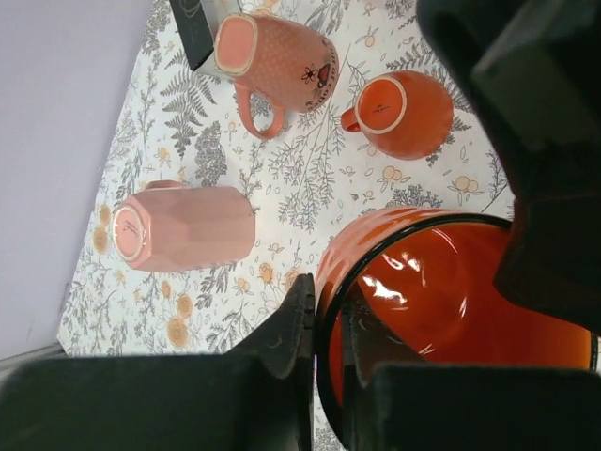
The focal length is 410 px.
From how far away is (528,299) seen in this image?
118 millimetres

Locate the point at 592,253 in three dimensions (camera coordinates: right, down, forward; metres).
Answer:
(0.062, 0.006, 0.081)

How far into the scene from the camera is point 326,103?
355 mm

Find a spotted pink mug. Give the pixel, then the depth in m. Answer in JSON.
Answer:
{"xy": [279, 61], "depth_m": 0.299}

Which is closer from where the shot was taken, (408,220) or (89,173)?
(408,220)

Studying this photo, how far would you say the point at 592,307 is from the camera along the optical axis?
0.096 meters

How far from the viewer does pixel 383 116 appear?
0.265 m

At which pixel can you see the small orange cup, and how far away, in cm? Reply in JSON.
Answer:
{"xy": [406, 113], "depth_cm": 25.4}

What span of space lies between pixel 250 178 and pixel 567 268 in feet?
1.149

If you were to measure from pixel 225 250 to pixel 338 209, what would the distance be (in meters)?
0.119

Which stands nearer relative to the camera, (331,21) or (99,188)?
(331,21)

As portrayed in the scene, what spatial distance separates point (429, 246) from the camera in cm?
16.8

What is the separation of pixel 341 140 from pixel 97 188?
0.419m

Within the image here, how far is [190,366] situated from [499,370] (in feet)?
0.084

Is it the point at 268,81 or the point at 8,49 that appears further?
the point at 8,49

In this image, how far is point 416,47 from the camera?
0.302 meters

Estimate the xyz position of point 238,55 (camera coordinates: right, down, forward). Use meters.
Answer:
(-0.043, -0.121, 0.295)

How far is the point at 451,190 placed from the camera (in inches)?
11.48

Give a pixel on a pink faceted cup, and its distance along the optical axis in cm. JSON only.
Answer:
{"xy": [185, 225], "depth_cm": 35.4}

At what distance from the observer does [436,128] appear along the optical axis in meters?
0.277
